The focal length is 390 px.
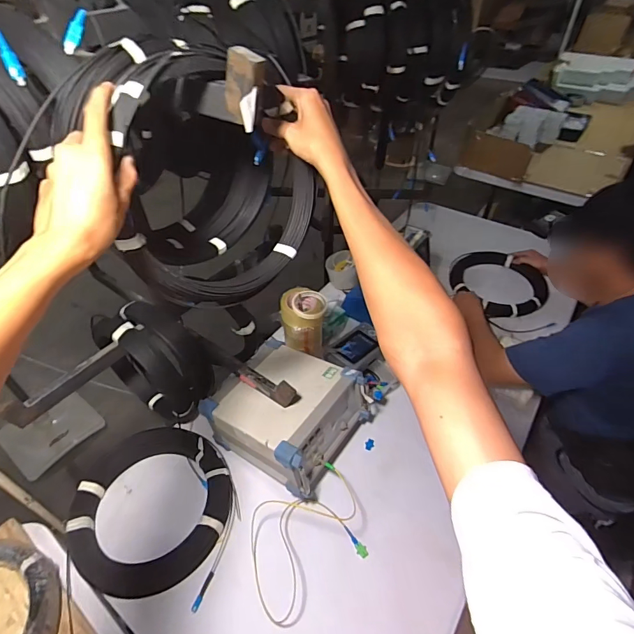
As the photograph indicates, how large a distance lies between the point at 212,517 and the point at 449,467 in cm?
69.4

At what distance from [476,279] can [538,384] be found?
0.48 m

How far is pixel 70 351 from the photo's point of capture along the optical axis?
2473mm

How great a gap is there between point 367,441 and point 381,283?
0.70 metres

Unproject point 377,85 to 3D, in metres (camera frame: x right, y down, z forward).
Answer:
(0.176, -0.681, 1.179)

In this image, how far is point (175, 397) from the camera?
949 millimetres

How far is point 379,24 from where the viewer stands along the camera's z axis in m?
1.06

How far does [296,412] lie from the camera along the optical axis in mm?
831

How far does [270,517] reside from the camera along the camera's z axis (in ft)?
2.75

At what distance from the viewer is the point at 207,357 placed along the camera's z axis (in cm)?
92.5

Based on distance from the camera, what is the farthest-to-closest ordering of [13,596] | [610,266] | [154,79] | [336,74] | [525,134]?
[525,134], [336,74], [610,266], [13,596], [154,79]

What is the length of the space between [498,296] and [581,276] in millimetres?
285

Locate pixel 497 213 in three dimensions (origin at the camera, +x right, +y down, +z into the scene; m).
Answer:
(1.140, -0.655, 2.554)

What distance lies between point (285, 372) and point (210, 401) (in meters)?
0.19

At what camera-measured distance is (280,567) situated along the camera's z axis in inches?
30.56

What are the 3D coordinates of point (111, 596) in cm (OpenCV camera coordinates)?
(-39.4, 53.7, 73.6)

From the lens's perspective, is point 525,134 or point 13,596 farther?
point 525,134

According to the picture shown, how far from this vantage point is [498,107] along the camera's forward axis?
229.1 centimetres

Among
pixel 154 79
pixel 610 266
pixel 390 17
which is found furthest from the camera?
pixel 390 17

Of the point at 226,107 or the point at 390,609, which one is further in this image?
the point at 390,609

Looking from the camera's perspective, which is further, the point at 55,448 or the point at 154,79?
the point at 55,448

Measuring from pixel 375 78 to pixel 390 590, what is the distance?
1295 mm

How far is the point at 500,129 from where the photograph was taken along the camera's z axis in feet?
7.45
